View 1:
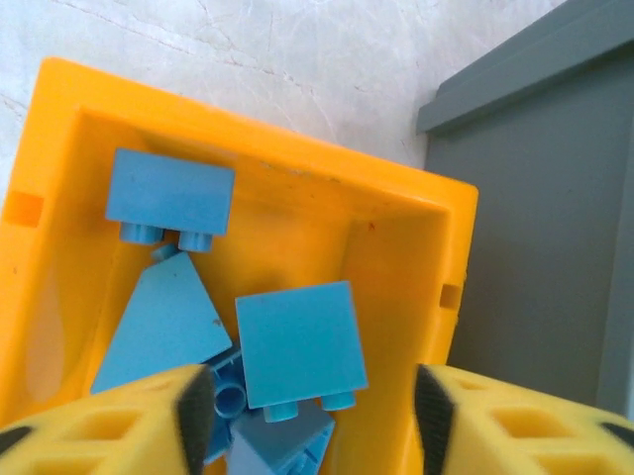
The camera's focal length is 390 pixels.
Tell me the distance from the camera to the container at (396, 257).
14 centimeters.

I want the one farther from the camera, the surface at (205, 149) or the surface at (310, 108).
The surface at (310, 108).

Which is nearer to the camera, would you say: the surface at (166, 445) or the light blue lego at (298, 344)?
The surface at (166, 445).

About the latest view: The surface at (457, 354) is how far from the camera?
14 centimeters.

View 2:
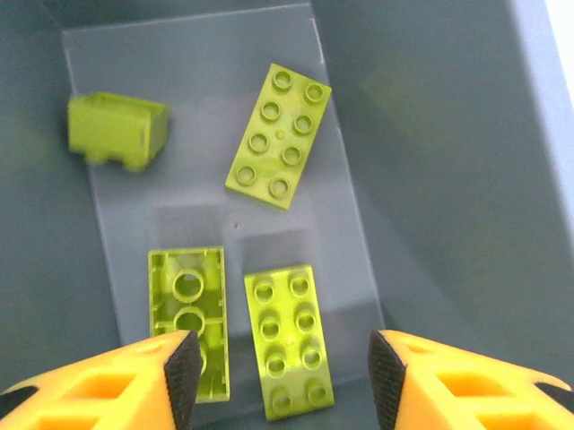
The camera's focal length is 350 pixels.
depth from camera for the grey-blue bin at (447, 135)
11 centimeters.

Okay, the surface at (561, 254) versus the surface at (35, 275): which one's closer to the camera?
The surface at (561, 254).

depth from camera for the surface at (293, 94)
17 centimeters.

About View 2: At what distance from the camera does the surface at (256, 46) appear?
19 centimeters.

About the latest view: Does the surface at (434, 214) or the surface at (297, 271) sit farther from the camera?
The surface at (297, 271).

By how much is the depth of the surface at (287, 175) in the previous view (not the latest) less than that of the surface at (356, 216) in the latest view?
7 centimeters.

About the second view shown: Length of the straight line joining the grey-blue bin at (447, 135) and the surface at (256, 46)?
12 centimeters.

